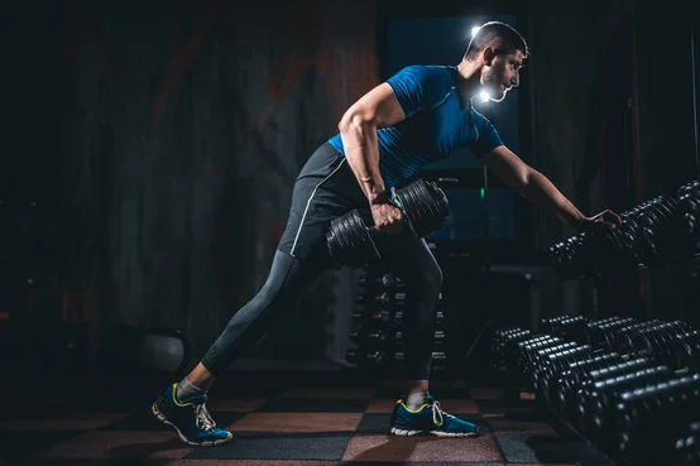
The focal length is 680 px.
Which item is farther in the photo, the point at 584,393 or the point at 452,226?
the point at 452,226

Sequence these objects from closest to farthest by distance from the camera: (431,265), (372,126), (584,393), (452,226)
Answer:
(584,393)
(372,126)
(431,265)
(452,226)

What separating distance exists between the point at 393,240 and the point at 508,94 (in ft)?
9.71

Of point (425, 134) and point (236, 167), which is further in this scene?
point (236, 167)

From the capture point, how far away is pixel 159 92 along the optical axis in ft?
15.5

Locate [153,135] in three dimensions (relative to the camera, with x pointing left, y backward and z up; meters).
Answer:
(1.35, -4.70, 0.67)

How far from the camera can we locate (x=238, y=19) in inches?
186

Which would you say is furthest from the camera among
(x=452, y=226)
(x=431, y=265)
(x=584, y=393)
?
(x=452, y=226)

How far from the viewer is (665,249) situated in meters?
1.62

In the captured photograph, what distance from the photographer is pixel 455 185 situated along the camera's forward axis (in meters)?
4.13

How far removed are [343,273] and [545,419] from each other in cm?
217

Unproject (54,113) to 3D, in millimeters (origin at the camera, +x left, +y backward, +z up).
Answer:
(2057, -4765, 837)

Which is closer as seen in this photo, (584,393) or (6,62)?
(584,393)

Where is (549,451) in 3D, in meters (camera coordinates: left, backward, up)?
(-0.58, -1.98, -0.63)

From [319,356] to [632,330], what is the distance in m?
3.00

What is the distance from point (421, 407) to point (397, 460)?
0.35 metres

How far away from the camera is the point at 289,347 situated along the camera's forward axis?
14.8 ft

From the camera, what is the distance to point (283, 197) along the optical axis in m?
4.60

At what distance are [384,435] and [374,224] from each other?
29.4 inches

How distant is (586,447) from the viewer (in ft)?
6.60

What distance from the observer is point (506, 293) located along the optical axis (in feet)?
13.7

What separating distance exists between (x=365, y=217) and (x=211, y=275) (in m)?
2.74

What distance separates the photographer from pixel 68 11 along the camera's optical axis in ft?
15.8
